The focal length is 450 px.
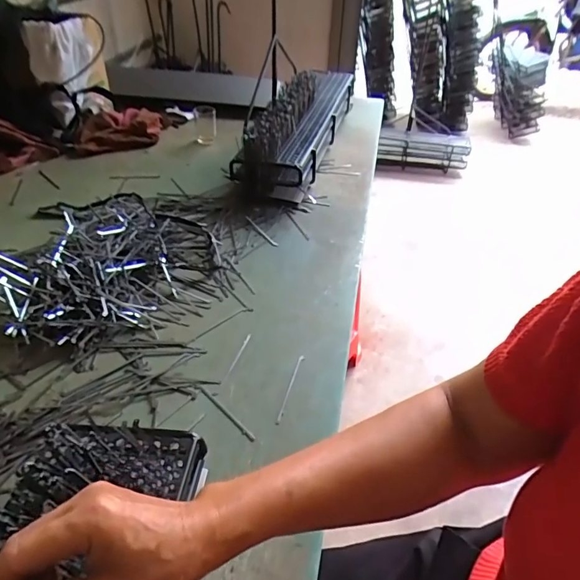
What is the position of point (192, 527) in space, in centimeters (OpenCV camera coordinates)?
(-5.9, 14.3, 27.1)

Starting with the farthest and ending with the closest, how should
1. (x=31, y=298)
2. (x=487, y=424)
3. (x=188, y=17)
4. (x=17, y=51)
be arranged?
1. (x=188, y=17)
2. (x=17, y=51)
3. (x=31, y=298)
4. (x=487, y=424)

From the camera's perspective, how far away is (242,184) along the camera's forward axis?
92.7 centimetres

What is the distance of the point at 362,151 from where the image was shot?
113.4 centimetres

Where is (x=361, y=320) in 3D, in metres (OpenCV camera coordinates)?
(0.242, 0.103, 1.531)

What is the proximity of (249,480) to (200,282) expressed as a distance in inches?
18.16

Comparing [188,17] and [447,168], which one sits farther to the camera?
[447,168]

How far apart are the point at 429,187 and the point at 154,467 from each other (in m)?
2.307

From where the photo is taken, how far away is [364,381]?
135.0 centimetres

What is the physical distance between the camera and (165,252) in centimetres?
75.0

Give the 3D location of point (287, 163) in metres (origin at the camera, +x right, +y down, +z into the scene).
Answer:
(-0.004, -0.246, 0.875)

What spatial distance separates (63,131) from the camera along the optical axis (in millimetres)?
1131

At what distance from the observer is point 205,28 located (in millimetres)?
1848

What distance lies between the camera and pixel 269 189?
921 millimetres

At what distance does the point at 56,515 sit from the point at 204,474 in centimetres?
24.2

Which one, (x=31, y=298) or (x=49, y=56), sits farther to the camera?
(x=49, y=56)

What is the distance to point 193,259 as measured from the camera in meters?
0.788

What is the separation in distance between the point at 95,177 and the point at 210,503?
91.9cm

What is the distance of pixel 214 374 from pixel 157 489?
201 millimetres

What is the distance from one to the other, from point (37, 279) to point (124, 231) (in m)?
0.166

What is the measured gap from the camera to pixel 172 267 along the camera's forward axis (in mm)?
733

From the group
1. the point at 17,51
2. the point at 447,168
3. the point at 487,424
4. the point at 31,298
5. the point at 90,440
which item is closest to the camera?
the point at 487,424

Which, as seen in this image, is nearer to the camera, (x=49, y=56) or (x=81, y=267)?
(x=81, y=267)
